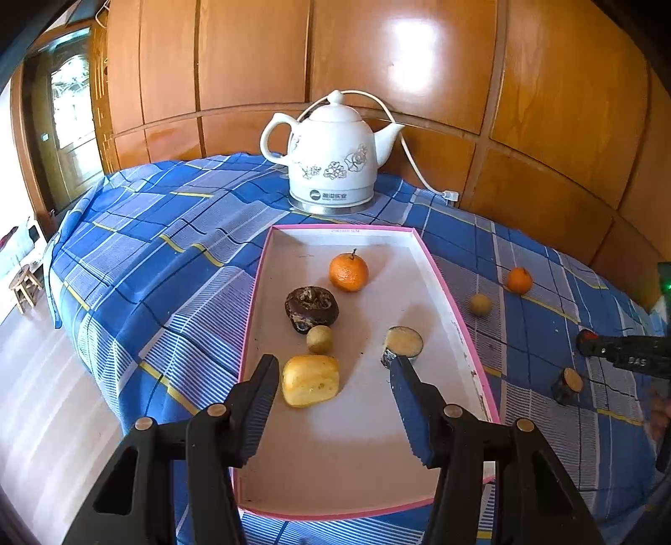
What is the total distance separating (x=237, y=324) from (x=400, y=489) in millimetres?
199

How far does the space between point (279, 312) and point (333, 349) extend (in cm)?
6.7

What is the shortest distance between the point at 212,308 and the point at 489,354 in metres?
0.285

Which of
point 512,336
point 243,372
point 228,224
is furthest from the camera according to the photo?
point 228,224

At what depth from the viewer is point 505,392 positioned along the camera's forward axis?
19.7 cm

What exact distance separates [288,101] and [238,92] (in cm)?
16.0

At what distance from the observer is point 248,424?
0.073 meters

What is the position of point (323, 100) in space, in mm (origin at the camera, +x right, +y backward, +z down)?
(-21, -452, -422)

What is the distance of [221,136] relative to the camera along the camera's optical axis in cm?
60.6

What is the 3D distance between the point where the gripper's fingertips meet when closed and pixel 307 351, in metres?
0.093

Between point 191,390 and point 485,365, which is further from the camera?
point 485,365

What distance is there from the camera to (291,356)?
0.216 meters

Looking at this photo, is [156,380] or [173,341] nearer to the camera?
[156,380]

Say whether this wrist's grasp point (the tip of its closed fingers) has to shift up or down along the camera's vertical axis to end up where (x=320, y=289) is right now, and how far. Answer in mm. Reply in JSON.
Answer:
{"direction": "up", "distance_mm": 37}

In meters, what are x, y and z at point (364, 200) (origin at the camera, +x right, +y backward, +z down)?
(0.052, -0.410, -0.154)

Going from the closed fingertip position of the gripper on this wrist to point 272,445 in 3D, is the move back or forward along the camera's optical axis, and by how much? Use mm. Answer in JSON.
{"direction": "forward", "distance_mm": 29}

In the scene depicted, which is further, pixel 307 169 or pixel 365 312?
pixel 307 169

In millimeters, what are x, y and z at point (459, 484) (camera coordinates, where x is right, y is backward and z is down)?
(31, -45, 47)

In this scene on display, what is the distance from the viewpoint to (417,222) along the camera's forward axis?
0.396 m

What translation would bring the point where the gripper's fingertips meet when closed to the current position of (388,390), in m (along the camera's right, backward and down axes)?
(0.045, -0.067, 0.045)

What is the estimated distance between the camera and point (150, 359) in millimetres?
199

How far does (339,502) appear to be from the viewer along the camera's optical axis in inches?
5.23

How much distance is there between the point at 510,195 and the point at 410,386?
53.4cm

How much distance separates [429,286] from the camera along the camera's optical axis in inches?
11.02

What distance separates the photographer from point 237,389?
0.088m

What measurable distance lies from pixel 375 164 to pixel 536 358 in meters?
0.362

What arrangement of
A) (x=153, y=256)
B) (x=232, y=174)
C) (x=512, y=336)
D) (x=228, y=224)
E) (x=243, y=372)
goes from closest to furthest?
1. (x=243, y=372)
2. (x=512, y=336)
3. (x=153, y=256)
4. (x=228, y=224)
5. (x=232, y=174)
